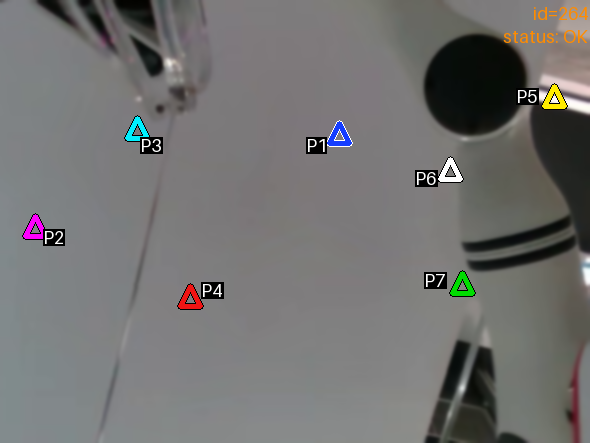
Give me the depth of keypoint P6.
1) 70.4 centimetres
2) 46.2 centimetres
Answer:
1) 70.4 centimetres
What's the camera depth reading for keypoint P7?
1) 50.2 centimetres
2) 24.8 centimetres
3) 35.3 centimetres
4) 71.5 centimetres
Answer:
4) 71.5 centimetres
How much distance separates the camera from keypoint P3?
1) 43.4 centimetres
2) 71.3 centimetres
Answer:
2) 71.3 centimetres
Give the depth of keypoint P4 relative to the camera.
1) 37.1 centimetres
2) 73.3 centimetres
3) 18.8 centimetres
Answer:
2) 73.3 centimetres
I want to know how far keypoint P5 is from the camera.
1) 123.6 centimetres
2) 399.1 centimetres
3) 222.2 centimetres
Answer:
2) 399.1 centimetres
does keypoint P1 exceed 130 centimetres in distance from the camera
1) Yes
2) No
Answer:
2) No
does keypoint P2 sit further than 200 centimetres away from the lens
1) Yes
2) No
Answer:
2) No
